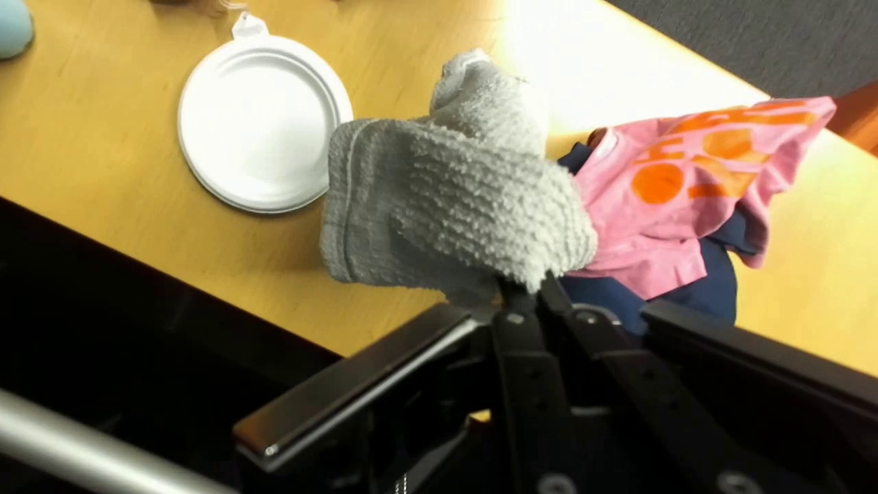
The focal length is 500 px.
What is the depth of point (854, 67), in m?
1.248
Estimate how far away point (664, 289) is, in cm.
45.0
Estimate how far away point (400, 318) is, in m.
0.561
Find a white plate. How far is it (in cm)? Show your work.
Position in the image: (263, 100)
Edge pixels: (232, 204), (290, 39)
Apparent size = sqrt((290 - 232)**2 + (204 - 39)**2) = 175 px
True size ~ 17.8 cm
Distance from the camera = focal length * true size / apparent size = 500 * 17.8 / 175 = 50.9 cm
